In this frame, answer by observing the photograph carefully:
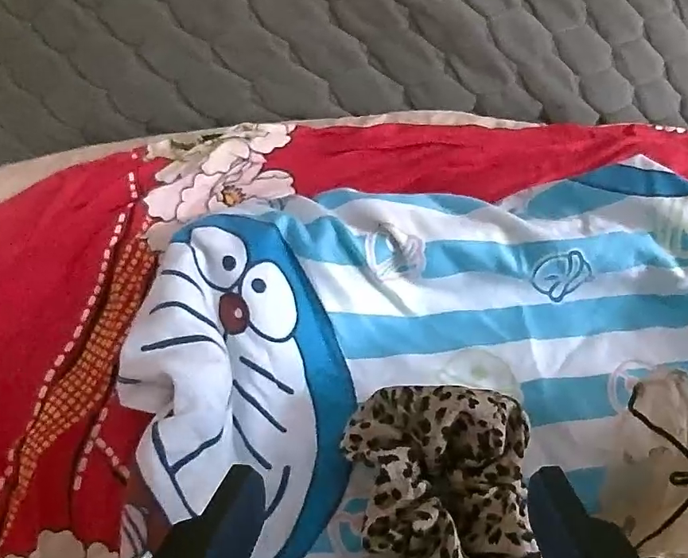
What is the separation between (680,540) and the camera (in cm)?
12.1

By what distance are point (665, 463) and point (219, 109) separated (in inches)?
16.31

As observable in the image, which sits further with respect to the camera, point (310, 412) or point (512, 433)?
point (310, 412)

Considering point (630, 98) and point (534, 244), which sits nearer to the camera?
point (534, 244)

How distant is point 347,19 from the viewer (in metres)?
0.370

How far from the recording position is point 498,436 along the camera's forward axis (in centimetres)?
15.7

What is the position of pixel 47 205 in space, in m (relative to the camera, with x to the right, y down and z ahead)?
(-0.212, -0.059, 0.303)

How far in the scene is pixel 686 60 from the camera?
15.07 inches

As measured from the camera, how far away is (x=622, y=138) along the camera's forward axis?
0.338m

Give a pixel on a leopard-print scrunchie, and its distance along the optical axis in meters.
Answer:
(456,517), 0.154 meters

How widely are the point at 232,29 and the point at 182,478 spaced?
35.2 cm

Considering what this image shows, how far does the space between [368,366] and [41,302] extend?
0.193 meters

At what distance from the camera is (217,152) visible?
0.319 metres

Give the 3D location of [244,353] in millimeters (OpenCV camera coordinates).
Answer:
(-43, 31, 205)

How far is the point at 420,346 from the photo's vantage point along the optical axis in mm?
229

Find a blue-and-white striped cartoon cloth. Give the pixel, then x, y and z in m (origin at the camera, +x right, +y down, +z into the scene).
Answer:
(488, 294), at (0.070, 0.007, 0.233)

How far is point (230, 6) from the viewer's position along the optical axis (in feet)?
1.166

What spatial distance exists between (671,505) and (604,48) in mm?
417

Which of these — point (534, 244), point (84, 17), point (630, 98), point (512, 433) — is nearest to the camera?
point (512, 433)
